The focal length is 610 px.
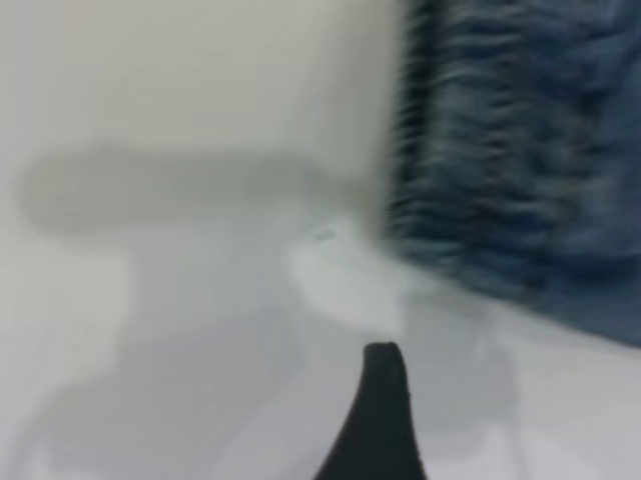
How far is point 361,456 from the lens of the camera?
3.38 inches

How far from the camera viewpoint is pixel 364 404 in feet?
0.330

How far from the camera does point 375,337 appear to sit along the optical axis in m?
0.294

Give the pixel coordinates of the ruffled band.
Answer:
(500, 150)

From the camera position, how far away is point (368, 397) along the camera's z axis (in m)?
0.102
